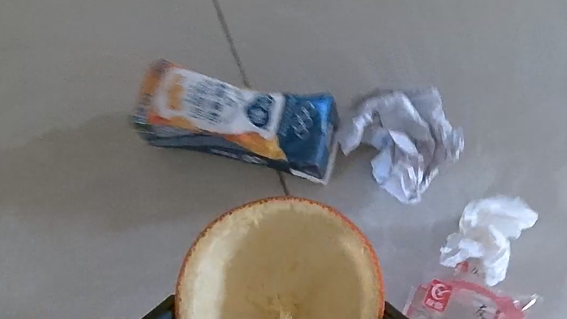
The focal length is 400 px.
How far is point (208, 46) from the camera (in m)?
0.257
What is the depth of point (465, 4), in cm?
26.4
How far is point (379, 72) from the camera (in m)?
0.253
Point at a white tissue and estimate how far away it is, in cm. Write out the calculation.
Position in the image: (411, 131)
Endpoints: (364, 97), (439, 165)
Size in pixels = sqrt((439 - 364)^2 + (165 - 97)^2) = 101 px
True size: about 6.5 cm
Depth = focal length * true size / size in pixels = 400 * 6.5 / 101 = 25.7 cm
